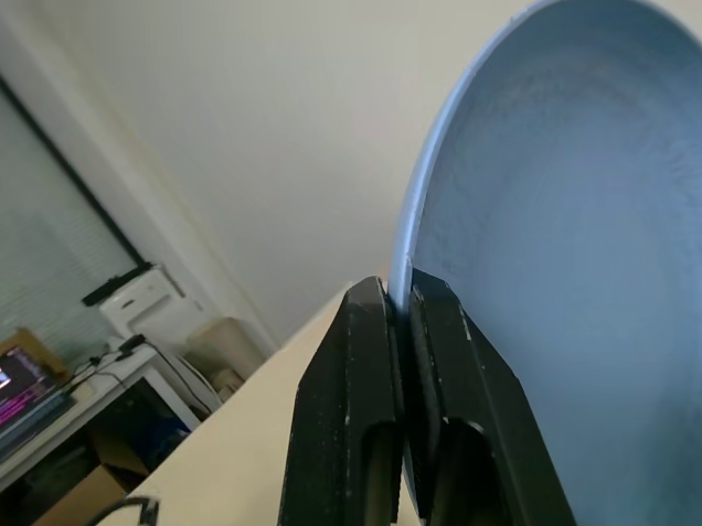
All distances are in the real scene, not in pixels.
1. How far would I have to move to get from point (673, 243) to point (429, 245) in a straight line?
about 120 millimeters
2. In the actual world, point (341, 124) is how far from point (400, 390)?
about 838 millimeters
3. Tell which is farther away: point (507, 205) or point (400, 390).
point (507, 205)
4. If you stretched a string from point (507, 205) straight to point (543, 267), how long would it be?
about 23 millimeters
